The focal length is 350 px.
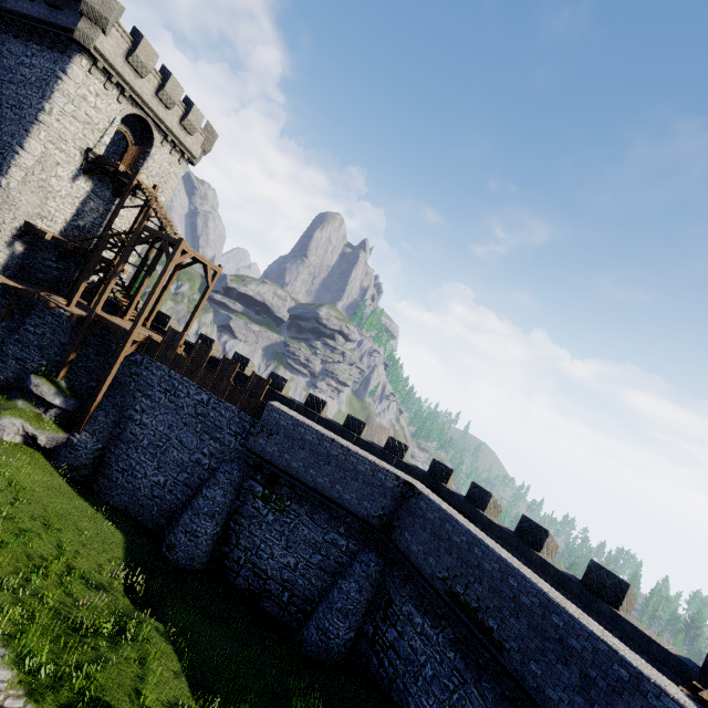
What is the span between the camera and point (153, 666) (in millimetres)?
10477

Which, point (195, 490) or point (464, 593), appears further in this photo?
point (195, 490)

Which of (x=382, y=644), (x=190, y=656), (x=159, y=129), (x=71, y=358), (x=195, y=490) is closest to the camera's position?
(x=190, y=656)

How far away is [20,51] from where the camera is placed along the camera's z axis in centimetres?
2122

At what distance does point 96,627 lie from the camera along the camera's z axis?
1107 cm

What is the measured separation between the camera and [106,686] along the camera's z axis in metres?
8.93

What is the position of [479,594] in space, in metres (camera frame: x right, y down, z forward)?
(4.36, 8.35, 12.28)

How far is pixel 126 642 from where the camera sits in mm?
10922

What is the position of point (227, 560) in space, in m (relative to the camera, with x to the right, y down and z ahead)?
(-6.48, 10.55, 18.11)

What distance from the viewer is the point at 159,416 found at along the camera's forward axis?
65.6ft

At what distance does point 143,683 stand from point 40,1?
3417 centimetres

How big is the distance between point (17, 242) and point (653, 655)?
3542cm

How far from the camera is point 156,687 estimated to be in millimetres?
9875

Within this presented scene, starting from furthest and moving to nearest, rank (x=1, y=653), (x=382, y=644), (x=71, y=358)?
(x=71, y=358) > (x=382, y=644) > (x=1, y=653)

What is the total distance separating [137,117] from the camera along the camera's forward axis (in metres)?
25.5

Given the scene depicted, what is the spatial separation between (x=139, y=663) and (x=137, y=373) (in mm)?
14469

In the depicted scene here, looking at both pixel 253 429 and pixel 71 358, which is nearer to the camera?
pixel 253 429

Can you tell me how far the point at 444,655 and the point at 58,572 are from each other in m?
14.2

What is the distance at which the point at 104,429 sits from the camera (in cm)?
1986

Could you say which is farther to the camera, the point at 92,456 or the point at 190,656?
the point at 92,456

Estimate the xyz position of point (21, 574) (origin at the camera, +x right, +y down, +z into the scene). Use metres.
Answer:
(-10.61, 7.04, 11.30)

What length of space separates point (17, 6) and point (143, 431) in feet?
86.9

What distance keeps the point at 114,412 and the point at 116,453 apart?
7.65 feet
